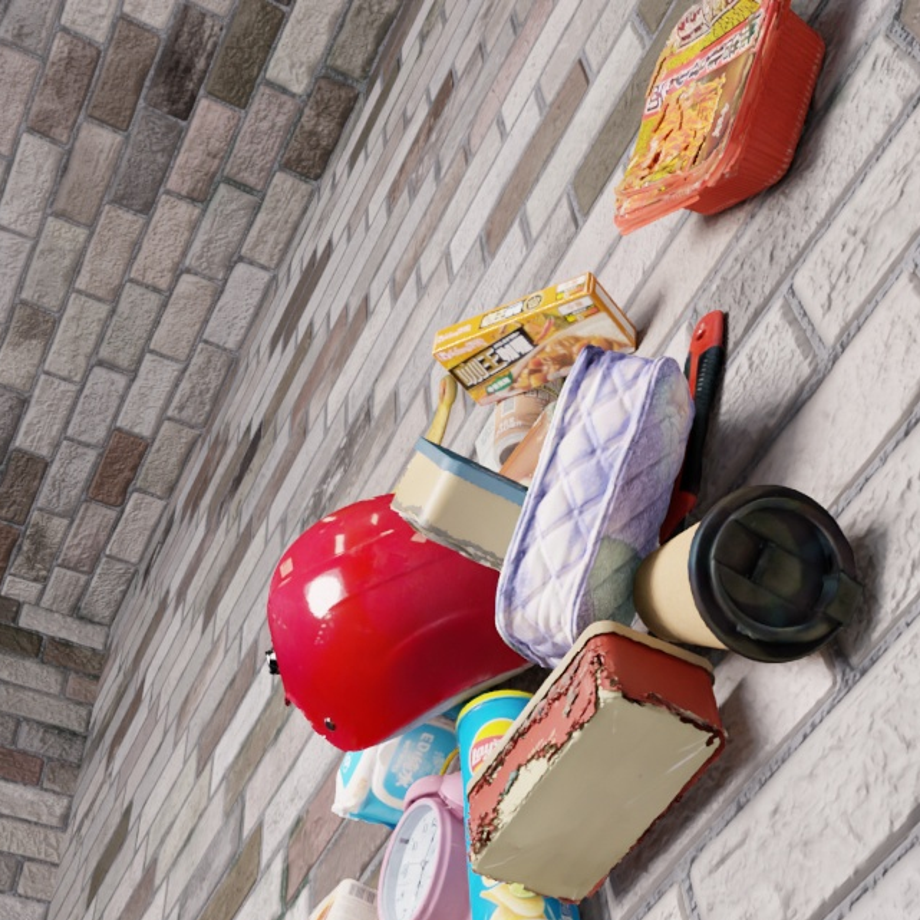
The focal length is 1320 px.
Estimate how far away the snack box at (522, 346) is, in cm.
106.5
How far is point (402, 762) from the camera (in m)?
1.028
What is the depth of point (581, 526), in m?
0.777
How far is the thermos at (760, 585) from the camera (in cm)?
72.4
